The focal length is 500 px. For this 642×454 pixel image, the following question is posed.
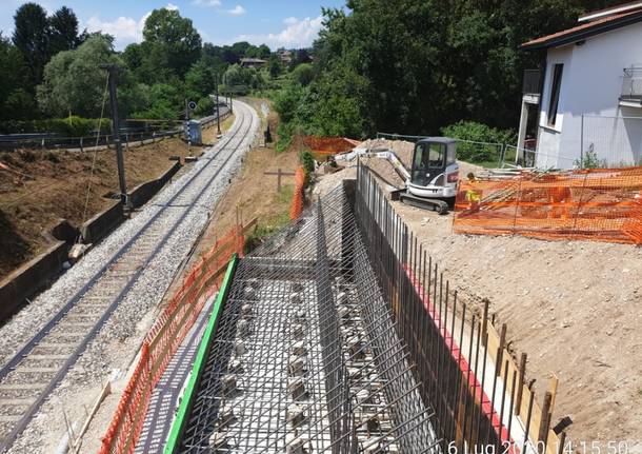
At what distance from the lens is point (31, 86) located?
56344 millimetres

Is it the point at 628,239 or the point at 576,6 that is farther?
the point at 576,6

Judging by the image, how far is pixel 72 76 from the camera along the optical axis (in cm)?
4812

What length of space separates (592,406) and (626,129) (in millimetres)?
15084

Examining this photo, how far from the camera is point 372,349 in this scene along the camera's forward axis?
6934 millimetres

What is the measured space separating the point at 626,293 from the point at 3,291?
15985 millimetres

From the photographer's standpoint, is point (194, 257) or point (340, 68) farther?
point (340, 68)

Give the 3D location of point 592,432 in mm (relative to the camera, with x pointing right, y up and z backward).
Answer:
(4012, -3038, -7414)

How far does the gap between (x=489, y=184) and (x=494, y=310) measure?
19.1ft

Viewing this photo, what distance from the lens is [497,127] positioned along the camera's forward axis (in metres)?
34.6

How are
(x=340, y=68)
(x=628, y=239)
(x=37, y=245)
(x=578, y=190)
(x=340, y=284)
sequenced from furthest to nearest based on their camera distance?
1. (x=340, y=68)
2. (x=37, y=245)
3. (x=578, y=190)
4. (x=628, y=239)
5. (x=340, y=284)

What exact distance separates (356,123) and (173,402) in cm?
2692

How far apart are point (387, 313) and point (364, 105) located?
29331mm

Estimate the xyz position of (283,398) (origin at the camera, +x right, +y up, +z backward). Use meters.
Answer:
(-0.51, -2.32, -6.79)

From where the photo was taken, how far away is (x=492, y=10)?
3475 centimetres

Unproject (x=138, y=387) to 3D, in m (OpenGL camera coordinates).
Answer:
(-3.52, -3.08, -9.64)

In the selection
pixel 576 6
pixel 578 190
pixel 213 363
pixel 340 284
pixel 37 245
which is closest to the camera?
pixel 213 363

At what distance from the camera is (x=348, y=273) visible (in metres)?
9.78

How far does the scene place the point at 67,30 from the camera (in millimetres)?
72500

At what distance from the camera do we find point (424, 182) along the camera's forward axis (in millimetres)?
17359

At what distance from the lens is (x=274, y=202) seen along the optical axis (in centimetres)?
2148

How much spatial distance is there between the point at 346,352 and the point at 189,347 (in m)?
5.78

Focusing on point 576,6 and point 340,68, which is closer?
point 576,6
